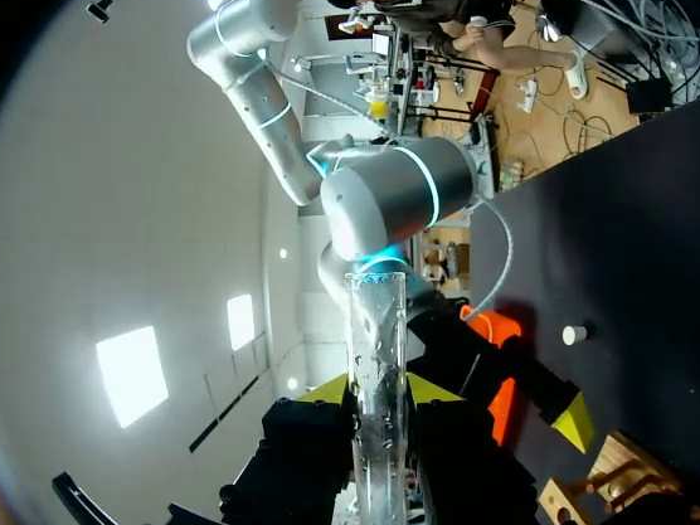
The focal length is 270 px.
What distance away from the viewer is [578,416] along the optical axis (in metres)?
0.10

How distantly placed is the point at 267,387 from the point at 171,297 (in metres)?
2.36

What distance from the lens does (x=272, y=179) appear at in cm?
401.9

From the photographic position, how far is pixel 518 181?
1.49 meters

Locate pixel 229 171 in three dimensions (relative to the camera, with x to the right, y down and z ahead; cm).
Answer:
(-146.8, -109.9, 288.1)

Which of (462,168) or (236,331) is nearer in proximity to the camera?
(462,168)

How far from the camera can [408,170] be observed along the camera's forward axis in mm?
255

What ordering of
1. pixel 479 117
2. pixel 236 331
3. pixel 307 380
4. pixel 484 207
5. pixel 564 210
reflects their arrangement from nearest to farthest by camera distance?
pixel 564 210
pixel 484 207
pixel 479 117
pixel 236 331
pixel 307 380

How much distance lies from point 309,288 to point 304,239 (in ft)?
3.30

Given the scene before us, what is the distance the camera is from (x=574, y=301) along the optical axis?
0.787ft

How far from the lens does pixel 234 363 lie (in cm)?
281.2

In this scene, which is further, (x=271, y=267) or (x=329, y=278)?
(x=271, y=267)

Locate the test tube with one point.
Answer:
[379, 445]

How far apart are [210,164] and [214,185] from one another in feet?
0.81

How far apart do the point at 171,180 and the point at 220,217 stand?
913 millimetres

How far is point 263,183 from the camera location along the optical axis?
3.87 meters

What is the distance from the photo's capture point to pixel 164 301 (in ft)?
5.91

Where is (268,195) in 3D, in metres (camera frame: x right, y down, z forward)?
(-1.263, -1.032, 3.924)
